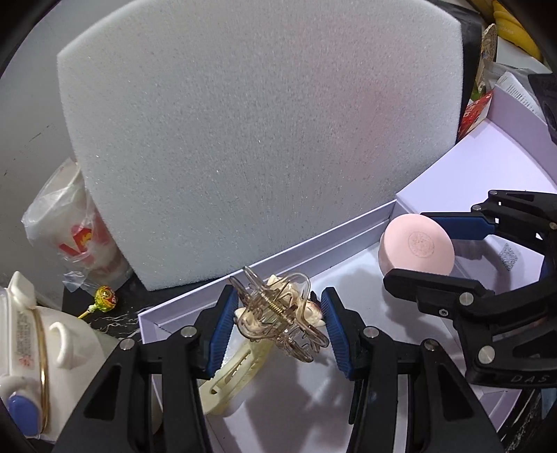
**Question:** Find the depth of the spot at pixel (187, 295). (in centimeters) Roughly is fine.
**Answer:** 12 centimeters.

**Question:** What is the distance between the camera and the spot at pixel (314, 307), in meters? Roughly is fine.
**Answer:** 0.10 meters.

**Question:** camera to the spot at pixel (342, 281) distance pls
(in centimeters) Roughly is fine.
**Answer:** 18 centimeters.

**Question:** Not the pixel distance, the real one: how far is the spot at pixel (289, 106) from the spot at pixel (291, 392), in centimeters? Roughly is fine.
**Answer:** 20 centimeters.

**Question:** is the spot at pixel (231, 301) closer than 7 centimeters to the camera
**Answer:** Nope.

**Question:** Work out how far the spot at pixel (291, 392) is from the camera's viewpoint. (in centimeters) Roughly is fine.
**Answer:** 13 centimeters.

